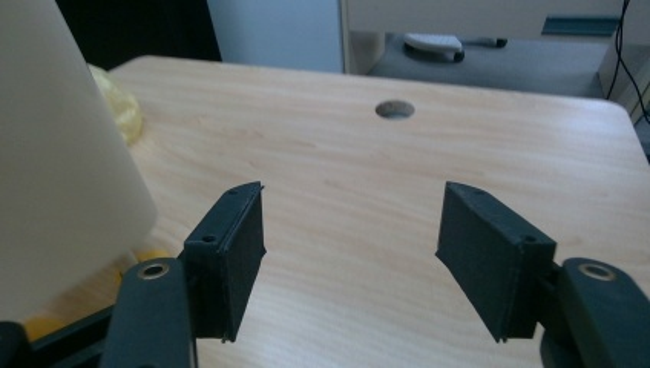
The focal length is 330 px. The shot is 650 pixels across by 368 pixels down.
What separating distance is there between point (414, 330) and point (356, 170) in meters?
0.164

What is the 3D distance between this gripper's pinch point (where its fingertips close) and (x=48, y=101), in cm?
13.6

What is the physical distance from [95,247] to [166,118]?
1.049 feet

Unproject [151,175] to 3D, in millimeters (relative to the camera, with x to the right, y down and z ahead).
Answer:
(-189, -9, 362)

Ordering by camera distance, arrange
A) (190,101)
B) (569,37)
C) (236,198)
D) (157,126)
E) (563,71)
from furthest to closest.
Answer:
1. (563,71)
2. (569,37)
3. (190,101)
4. (157,126)
5. (236,198)

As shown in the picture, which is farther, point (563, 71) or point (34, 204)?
point (563, 71)

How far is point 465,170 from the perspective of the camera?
12.57 inches

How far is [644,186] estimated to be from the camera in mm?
285

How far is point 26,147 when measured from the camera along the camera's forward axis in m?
0.141

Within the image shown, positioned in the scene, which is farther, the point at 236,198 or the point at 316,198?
the point at 316,198

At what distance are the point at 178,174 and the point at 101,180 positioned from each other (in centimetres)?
19.7

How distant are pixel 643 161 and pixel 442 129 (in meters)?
0.181

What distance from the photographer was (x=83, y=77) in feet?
0.499

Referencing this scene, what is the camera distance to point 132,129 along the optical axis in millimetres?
415

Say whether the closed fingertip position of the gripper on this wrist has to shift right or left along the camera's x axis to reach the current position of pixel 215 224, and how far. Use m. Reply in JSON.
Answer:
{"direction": "left", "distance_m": 0.034}

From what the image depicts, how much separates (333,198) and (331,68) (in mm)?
1443

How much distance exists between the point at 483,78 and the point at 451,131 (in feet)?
4.939

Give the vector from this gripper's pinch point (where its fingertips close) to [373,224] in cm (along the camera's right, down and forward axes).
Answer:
(3.2, 2.8, 16.9)

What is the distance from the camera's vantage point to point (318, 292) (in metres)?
0.240

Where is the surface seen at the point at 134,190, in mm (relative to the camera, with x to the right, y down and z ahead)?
(-107, 4, 186)

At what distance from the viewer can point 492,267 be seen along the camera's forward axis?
0.076 m

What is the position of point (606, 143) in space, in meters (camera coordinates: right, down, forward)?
(0.282, -0.040, 0.330)

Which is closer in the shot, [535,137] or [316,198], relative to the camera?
[316,198]

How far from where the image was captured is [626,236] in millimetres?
249

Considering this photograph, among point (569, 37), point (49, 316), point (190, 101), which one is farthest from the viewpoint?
point (569, 37)

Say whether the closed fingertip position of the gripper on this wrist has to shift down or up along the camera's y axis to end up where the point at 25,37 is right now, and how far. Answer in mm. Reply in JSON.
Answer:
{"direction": "up", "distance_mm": 63}

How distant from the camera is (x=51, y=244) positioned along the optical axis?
16.2 cm
